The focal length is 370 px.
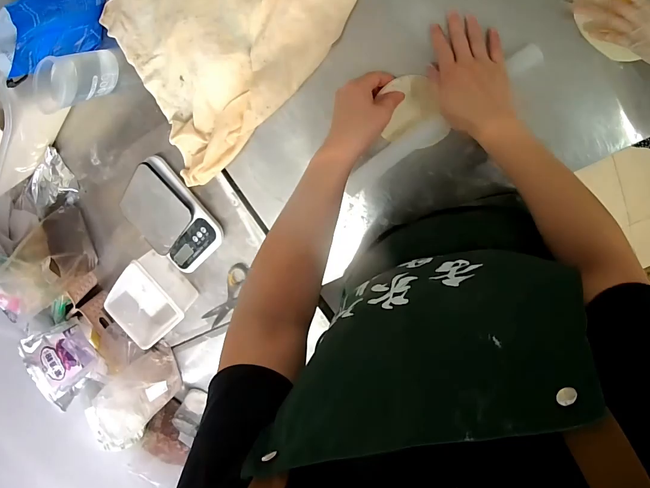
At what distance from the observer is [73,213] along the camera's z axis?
70.9 cm

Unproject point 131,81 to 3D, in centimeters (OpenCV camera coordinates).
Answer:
(-33.1, -28.3, 52.5)

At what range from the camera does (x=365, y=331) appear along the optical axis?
26.4 cm

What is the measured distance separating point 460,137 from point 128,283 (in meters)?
0.74

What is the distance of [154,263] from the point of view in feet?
2.12

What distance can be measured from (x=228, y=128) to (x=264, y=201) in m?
0.13

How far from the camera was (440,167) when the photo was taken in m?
0.48

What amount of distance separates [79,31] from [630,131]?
2.813 feet

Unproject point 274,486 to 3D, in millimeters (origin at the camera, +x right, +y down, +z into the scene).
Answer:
(-33, 148, 191)

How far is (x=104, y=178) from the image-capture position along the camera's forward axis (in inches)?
25.79

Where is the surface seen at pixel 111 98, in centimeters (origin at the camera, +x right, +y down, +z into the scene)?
(-38.6, -27.1, 55.1)

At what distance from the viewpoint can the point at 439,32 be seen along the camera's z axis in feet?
1.25

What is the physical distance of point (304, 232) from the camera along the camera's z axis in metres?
0.36

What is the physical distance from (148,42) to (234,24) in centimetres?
17.6

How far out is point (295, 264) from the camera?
1.176ft

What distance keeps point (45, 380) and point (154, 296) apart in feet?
1.20

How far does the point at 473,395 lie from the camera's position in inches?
6.85
